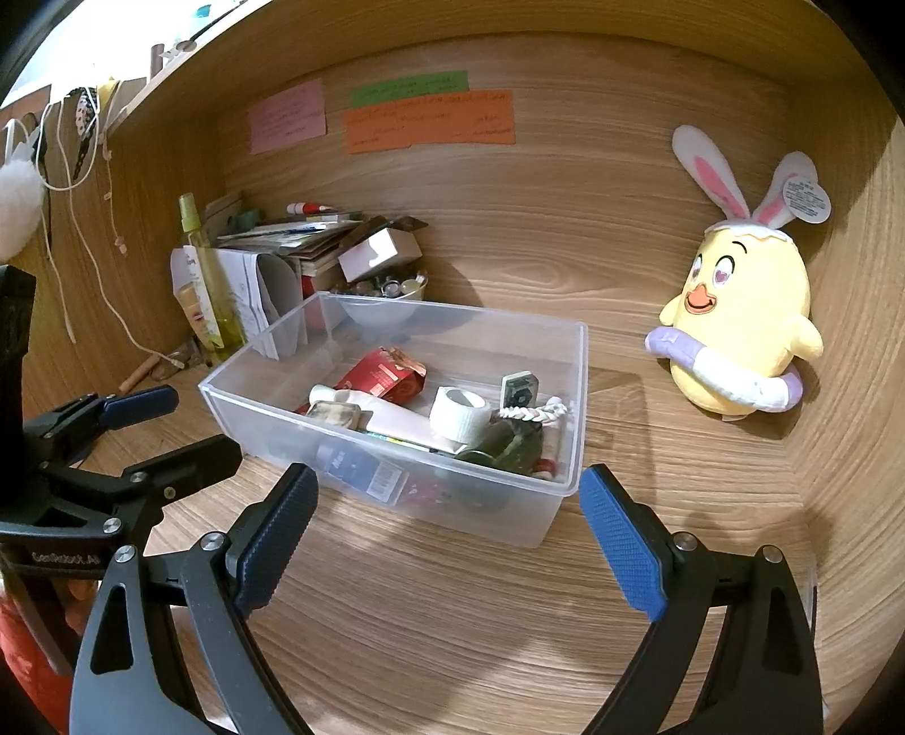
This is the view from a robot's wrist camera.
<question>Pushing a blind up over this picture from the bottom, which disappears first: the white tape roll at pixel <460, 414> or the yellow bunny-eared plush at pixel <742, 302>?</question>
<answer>the white tape roll</answer>
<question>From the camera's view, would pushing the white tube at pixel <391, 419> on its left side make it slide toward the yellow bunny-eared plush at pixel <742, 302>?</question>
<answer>yes</answer>
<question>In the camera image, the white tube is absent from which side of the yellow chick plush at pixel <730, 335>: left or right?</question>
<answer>right</answer>
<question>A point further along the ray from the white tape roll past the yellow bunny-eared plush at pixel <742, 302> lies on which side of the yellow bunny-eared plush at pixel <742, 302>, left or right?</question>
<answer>right</answer>
